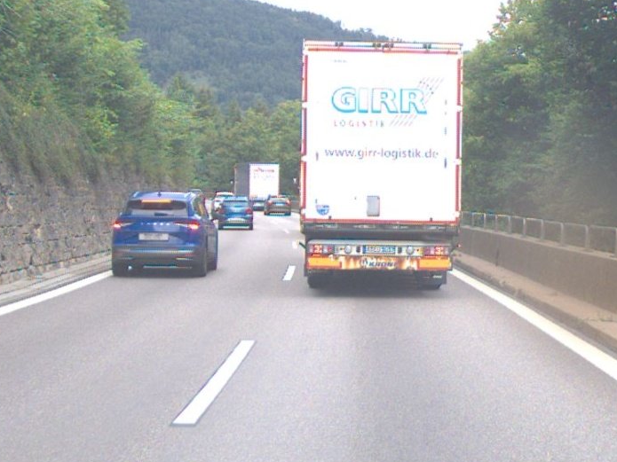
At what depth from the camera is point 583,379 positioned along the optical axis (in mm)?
12680

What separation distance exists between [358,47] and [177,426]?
1285 centimetres

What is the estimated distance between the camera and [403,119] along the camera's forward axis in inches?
869

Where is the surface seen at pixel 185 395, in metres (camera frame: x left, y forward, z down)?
(0.95, 11.39, 1.23)

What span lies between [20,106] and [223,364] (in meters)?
15.4

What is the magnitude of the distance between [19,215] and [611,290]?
11.8 m

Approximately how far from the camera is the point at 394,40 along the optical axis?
2211 cm

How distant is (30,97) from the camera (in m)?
29.9

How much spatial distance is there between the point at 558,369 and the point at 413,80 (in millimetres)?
9245

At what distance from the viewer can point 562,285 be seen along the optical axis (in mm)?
23822

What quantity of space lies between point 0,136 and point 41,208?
2707mm

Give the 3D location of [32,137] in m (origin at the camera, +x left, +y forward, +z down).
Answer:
(5.42, 28.70, -1.78)

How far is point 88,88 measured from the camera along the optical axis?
39.2m

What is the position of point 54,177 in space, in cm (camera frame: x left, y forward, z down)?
(534, 3070, -107)

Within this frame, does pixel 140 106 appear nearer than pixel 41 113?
No

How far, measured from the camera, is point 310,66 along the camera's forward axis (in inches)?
870

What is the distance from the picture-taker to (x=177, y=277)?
28378 millimetres

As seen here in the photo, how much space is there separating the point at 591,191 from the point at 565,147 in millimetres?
3707

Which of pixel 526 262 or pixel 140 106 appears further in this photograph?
pixel 140 106

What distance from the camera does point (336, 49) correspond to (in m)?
22.2
